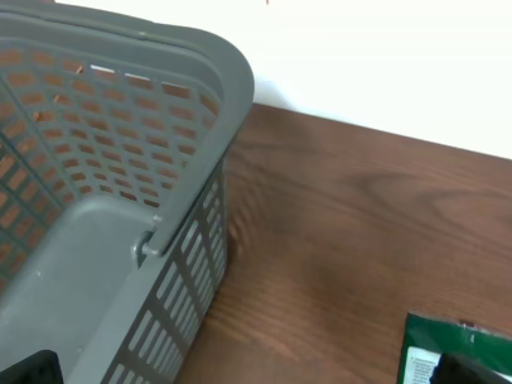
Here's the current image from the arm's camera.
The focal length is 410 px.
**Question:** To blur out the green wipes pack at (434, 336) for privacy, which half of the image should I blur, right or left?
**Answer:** right

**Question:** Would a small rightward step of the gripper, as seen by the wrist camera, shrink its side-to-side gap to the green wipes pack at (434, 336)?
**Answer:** yes

